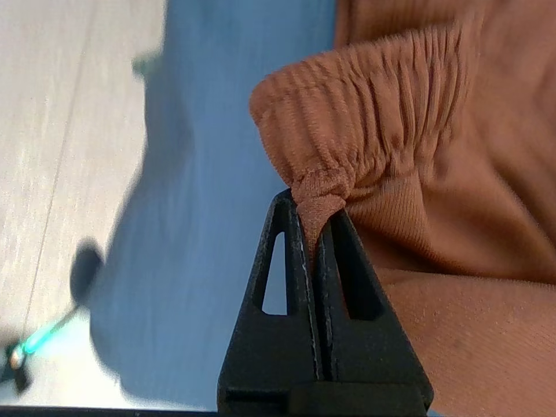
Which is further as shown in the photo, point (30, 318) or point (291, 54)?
point (30, 318)

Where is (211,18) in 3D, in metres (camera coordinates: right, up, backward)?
(-0.044, 0.126, -0.248)

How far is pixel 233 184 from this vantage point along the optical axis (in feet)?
0.778

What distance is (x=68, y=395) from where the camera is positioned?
2.378 feet

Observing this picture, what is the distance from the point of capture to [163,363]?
0.813 feet

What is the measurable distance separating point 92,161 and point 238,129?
66.7 cm

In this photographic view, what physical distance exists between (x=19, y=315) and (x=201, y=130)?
688 millimetres

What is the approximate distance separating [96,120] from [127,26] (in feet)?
0.740

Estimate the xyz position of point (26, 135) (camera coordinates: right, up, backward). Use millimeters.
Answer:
(-531, 155, -778)

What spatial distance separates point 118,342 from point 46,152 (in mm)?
684

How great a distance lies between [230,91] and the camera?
240mm

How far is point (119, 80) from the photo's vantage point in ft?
2.686

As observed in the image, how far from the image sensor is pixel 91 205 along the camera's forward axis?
0.777 metres

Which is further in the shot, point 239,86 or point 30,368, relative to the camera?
point 30,368

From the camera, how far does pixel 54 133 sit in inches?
31.22

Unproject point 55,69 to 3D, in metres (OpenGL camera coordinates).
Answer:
(-0.486, 0.303, -0.807)

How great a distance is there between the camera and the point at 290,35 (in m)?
0.242

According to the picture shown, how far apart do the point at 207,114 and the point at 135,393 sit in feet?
0.645

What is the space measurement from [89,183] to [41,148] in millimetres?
124

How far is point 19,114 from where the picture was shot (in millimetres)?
784

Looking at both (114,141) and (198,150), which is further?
(114,141)
